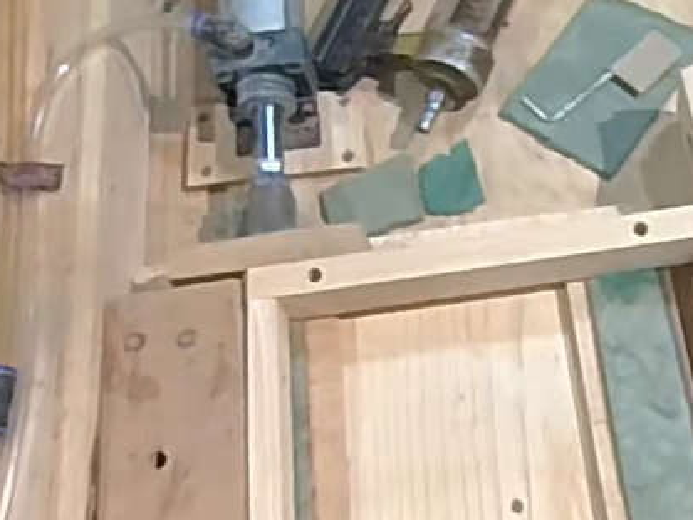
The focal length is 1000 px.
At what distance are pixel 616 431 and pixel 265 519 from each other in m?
0.201

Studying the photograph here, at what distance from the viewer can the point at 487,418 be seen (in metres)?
0.600

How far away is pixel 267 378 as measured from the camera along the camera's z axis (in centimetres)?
57.7

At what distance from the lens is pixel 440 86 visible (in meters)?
0.676

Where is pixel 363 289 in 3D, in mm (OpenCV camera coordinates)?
(10, 17, 593)

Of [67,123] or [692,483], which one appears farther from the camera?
[67,123]

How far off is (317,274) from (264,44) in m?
0.162

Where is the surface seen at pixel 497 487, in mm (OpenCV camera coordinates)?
(88, 131, 585)

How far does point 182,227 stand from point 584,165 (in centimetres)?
27.5

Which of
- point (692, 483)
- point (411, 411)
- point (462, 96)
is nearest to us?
point (692, 483)

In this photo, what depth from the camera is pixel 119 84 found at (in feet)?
2.196

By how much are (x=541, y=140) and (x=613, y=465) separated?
0.755 feet

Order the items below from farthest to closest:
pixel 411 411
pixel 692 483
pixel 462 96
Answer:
pixel 462 96 > pixel 411 411 > pixel 692 483

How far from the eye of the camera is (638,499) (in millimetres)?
555

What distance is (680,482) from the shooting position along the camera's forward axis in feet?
1.817

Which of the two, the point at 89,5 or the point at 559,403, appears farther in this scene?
the point at 89,5

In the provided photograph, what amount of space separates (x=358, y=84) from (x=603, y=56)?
0.177 meters

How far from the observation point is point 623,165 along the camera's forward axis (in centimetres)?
66.4

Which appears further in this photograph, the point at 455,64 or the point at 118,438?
the point at 455,64

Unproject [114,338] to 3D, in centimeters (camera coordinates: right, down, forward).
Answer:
(-12.9, 4.3, 59.3)

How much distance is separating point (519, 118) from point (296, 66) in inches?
6.32

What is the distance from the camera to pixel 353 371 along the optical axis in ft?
2.044

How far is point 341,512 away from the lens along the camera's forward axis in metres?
0.590
